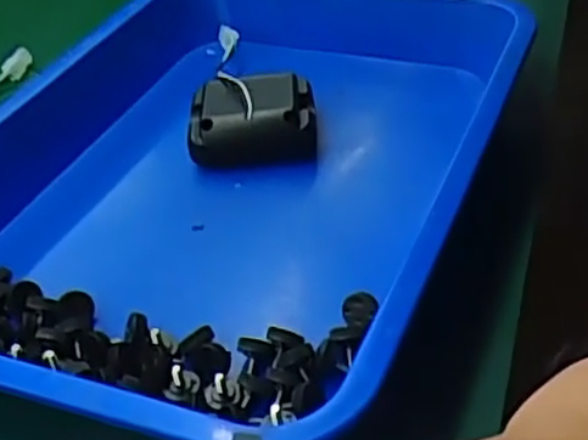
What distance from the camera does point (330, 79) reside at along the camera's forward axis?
0.562 metres

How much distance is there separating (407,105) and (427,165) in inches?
2.16

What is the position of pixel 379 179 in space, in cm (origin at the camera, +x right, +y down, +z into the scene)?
(5.0, -2.4, 49.2)

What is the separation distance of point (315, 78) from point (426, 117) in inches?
3.42

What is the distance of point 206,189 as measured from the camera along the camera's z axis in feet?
1.614

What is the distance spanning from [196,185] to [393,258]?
0.124 m

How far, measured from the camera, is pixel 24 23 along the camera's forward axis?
1091mm

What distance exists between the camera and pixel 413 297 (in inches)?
13.08

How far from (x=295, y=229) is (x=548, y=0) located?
1.052 feet

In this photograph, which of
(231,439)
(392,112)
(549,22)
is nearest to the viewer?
(231,439)

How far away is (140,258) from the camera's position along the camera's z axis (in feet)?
1.711

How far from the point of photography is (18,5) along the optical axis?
3.485ft

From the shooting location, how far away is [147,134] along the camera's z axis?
1.676ft

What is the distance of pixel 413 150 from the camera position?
0.500 m

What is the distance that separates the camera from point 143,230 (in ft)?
1.679

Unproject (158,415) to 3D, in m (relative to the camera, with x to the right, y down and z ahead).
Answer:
(-0.047, 0.068, 0.296)

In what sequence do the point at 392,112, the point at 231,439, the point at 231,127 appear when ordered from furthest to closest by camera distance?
the point at 392,112 > the point at 231,127 > the point at 231,439

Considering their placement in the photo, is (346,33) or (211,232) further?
(346,33)

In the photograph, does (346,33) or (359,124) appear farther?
(346,33)

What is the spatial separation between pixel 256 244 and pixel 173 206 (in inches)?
2.12

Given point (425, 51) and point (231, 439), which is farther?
point (425, 51)

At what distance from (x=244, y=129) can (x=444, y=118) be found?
0.127 m

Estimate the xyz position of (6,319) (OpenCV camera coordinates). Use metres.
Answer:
(-0.133, 0.046, 0.402)
